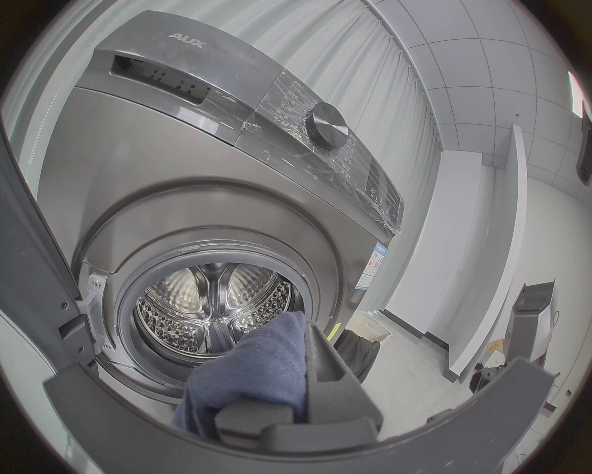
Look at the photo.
Tell me the distance from the viewpoint to pixel column 318, row 273. [centimetres] Tell me briefly.
26.0 cm, roughly.
How far is pixel column 201, row 122 from where the picture was taken in centimetres? Tell me briefly.
About 11.2 cm from the camera.
What's the z-distance of pixel column 205, row 310 from the camera in centimetres? Tell me briefly.
The depth is 47.0 cm.
